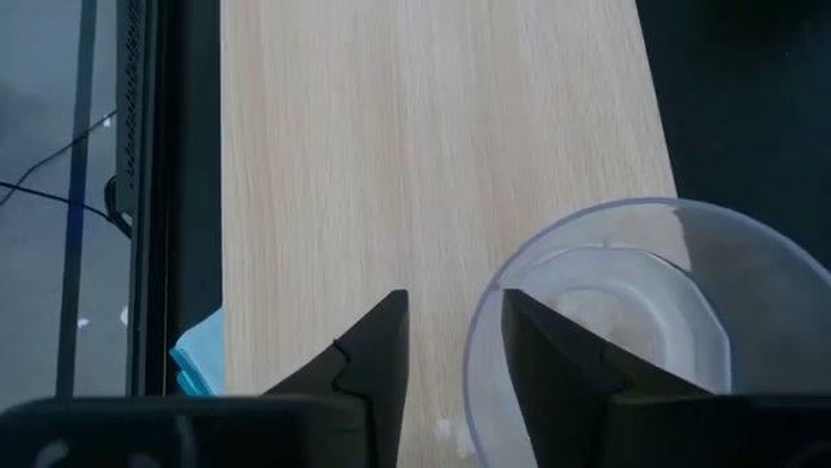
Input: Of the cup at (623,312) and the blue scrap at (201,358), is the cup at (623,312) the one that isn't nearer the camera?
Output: No.
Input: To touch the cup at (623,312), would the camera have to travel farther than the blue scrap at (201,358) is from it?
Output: No.
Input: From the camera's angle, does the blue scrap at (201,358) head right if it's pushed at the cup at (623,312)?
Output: Yes.
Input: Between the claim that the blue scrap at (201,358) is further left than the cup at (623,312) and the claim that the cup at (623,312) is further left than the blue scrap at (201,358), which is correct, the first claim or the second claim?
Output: The first claim.
